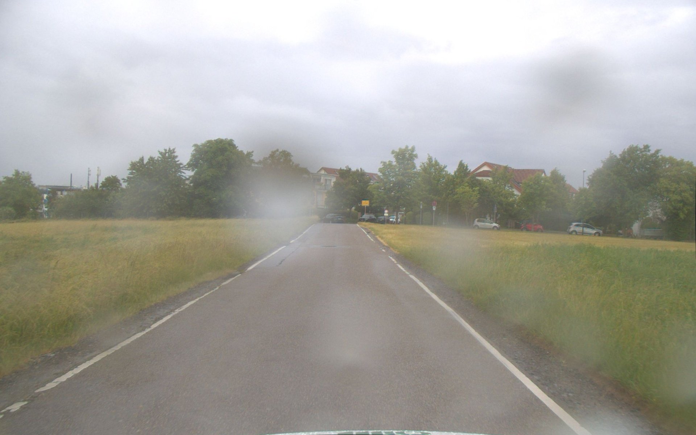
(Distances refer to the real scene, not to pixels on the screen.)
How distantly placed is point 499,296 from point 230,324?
445 cm

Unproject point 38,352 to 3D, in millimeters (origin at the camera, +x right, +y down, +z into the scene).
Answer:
(-3390, 1427, 6308)

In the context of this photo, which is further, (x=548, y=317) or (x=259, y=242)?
(x=259, y=242)

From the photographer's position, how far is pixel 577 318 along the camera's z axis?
7609 mm

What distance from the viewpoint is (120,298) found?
9.49 m

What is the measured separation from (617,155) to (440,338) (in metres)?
72.6

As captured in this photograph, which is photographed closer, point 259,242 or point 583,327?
point 583,327

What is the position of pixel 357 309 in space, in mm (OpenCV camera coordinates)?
(68, 1473, 9451)

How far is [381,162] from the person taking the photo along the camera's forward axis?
7576 cm

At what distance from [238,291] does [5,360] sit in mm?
5763

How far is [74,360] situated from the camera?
6228mm

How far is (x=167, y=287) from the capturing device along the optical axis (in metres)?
11.7

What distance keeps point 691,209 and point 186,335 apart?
72.8 m

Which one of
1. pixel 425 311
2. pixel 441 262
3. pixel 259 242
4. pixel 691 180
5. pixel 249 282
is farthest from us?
pixel 691 180

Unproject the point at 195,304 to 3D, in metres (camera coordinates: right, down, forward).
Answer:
(-2.71, 1.48, 10.07)

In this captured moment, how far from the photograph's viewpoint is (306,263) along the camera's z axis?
17937 millimetres

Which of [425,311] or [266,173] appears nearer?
[425,311]

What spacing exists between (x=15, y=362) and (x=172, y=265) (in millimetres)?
6091

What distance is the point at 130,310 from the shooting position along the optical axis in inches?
359

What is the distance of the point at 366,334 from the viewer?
7.49 metres

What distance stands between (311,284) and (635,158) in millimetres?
66718

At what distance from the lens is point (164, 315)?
9001mm

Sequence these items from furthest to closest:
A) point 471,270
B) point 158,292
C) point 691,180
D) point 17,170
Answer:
point 17,170
point 691,180
point 471,270
point 158,292
